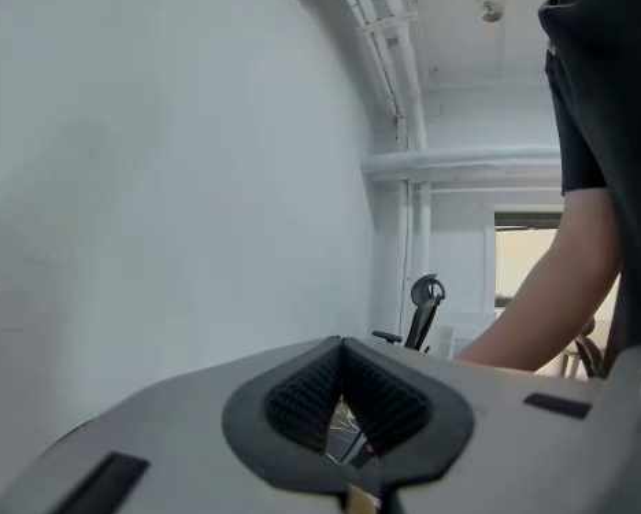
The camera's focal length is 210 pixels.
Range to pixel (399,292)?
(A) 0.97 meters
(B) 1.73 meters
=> (B) 1.73 meters
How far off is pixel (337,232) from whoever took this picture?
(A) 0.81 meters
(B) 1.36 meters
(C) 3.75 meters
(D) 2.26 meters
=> (B) 1.36 meters
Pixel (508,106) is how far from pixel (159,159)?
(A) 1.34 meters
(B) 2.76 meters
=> (B) 2.76 meters
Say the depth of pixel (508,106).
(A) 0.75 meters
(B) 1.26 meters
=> (B) 1.26 meters
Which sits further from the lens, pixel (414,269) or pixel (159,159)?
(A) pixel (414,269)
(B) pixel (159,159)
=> (A) pixel (414,269)
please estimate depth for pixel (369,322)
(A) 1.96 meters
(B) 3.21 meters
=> (A) 1.96 meters
